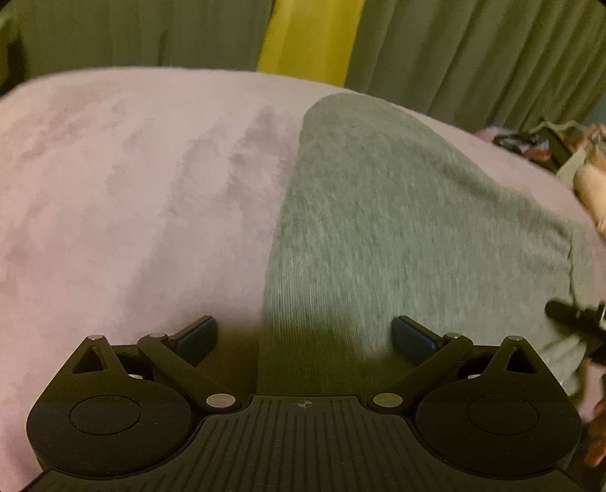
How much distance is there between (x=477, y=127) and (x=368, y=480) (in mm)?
1505

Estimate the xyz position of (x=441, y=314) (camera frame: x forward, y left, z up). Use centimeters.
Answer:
(16.3, -8.2, -4.0)

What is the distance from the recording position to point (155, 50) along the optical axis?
709 mm

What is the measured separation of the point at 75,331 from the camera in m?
0.131

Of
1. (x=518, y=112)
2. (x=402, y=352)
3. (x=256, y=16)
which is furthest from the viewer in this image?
(x=518, y=112)

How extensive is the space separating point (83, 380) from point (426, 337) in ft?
0.410

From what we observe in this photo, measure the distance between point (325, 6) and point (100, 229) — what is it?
942mm

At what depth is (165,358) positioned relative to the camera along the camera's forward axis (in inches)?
3.09

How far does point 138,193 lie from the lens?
19.7cm

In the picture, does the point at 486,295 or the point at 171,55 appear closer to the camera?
the point at 486,295

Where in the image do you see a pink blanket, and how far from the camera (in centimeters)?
(132, 208), 19.0 centimeters

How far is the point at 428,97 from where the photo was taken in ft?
3.239

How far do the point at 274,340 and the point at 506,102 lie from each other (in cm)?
150.8

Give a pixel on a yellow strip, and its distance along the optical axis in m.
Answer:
(311,38), 0.755 m

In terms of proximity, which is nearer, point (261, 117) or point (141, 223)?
point (141, 223)

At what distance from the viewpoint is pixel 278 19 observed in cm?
69.5

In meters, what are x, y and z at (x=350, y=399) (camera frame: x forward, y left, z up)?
(0.064, -0.010, -0.037)

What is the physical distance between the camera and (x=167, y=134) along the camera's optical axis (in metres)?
0.238

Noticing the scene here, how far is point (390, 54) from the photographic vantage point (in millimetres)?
841
